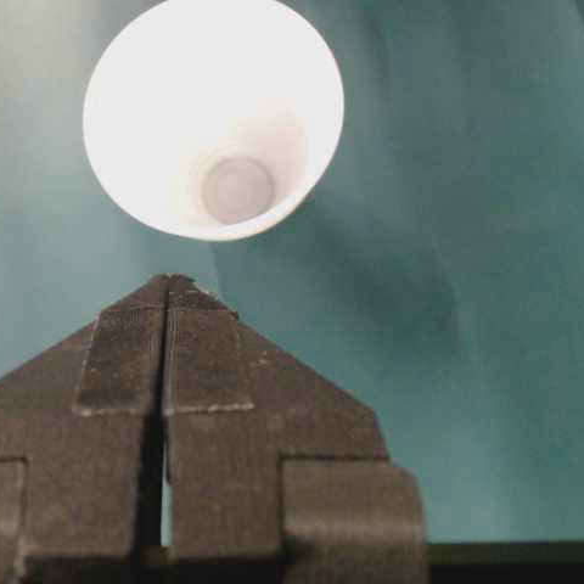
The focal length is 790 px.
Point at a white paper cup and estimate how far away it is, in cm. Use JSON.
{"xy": [215, 96], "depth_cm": 28.9}
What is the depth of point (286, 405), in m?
0.098
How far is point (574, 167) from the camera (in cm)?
29.1
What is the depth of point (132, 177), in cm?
26.2
